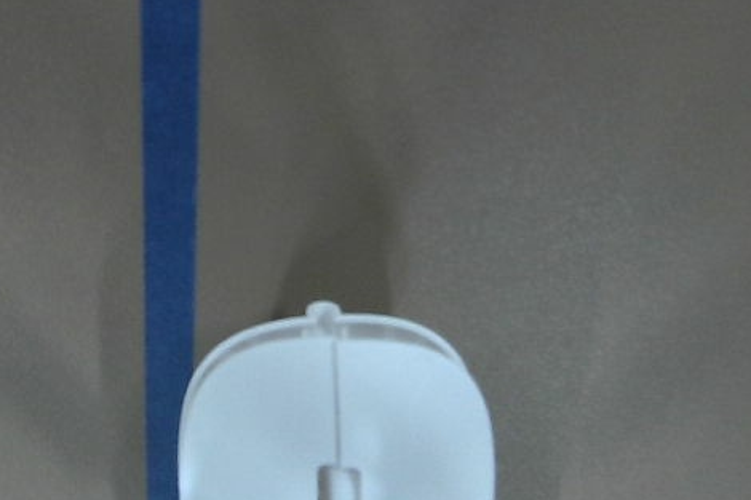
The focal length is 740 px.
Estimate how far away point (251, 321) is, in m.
0.15
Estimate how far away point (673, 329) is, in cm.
15.6
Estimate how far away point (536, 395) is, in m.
0.16
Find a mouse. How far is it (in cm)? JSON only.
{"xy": [336, 440], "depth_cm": 13.3}
